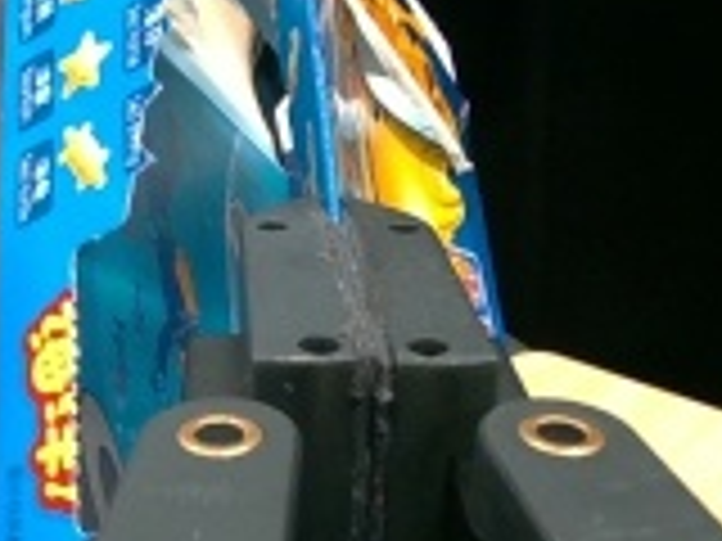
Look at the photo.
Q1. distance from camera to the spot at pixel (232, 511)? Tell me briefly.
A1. Roughly 0.07 metres.

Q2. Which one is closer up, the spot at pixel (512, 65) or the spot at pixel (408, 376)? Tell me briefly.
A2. The spot at pixel (408, 376), it seems.

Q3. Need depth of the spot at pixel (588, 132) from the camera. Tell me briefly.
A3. Depth: 1.49 metres.

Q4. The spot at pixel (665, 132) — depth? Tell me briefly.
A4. Close to 1.40 metres.

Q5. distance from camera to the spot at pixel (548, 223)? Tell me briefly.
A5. Maybe 1.59 metres.

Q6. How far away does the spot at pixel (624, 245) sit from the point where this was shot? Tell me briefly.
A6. Looks like 1.50 metres.

